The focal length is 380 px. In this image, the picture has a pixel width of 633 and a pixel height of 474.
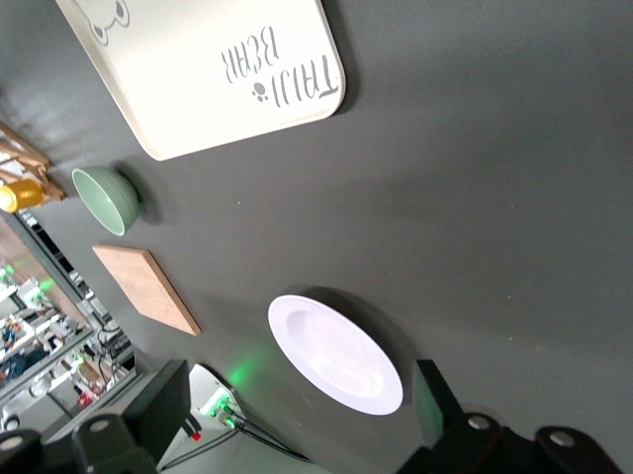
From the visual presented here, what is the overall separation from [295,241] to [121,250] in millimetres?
617

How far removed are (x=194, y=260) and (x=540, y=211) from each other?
0.587 metres

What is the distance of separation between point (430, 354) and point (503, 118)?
0.952 ft

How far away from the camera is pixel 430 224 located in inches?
13.56

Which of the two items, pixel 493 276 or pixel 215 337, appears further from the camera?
pixel 215 337

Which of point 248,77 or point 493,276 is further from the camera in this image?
point 248,77

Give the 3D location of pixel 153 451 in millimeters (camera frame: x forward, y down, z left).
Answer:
(121, 68, 53)

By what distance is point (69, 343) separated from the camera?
1.995m

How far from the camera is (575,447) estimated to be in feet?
0.298

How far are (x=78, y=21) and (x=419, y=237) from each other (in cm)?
50.6

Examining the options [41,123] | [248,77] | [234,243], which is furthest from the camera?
[41,123]

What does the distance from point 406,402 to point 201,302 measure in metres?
0.474

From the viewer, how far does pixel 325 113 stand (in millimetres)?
335

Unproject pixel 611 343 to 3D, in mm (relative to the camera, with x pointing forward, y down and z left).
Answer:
(303, 84, -234)

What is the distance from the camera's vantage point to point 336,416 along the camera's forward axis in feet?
2.363

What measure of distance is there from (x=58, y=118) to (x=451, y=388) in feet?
2.645

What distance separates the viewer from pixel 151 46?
43.1 cm

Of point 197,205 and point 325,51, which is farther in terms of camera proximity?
point 197,205

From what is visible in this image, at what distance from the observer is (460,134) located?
0.282 metres

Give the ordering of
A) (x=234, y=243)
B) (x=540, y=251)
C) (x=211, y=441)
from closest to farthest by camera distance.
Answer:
(x=540, y=251), (x=234, y=243), (x=211, y=441)

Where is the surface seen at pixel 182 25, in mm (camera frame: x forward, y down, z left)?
(385, -216, 139)

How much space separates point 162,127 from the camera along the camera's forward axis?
50.9 centimetres

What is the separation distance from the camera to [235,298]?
2.279ft
